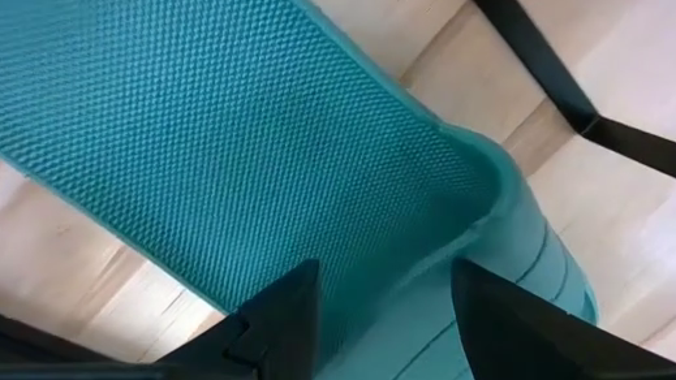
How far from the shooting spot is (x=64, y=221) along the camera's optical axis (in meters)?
0.16

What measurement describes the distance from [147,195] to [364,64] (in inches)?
3.15

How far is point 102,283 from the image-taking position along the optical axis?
175mm

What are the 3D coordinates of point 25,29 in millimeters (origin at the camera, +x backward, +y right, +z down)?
(-115, -83, -43)

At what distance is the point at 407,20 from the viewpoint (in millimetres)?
154

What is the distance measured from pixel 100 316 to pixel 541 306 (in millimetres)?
177

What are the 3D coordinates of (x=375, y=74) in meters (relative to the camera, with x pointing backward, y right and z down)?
(-0.133, 0.012, -0.036)

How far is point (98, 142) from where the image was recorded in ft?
0.42

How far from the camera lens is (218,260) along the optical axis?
14.7cm

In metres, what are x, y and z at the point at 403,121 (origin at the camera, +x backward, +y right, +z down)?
(-0.137, 0.021, -0.022)

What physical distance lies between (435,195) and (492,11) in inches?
2.92

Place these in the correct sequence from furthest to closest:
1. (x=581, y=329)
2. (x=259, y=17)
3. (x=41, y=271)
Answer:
(x=41, y=271)
(x=259, y=17)
(x=581, y=329)

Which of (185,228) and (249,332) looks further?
(185,228)

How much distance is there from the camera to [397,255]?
0.15 m

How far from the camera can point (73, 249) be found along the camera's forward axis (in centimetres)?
16.7

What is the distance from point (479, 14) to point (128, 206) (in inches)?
5.52

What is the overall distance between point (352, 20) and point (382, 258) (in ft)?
0.28

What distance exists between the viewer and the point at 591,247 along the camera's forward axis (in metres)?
0.21

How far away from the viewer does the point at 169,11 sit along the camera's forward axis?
0.12 metres

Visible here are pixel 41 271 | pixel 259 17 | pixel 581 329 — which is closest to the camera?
pixel 581 329

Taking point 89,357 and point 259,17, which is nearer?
point 259,17

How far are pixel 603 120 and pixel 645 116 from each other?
0.03 meters
